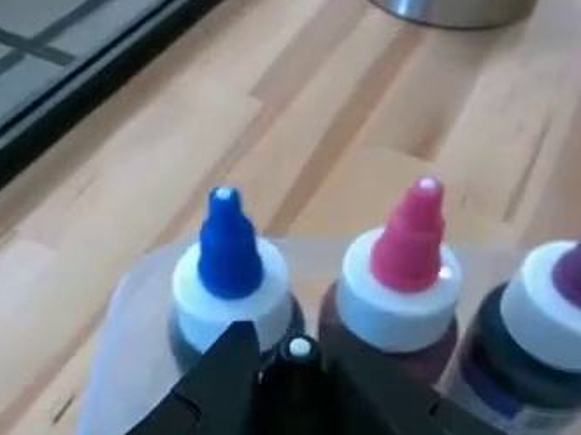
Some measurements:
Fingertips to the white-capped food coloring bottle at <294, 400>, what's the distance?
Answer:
Looks like 1.7 centimeters.
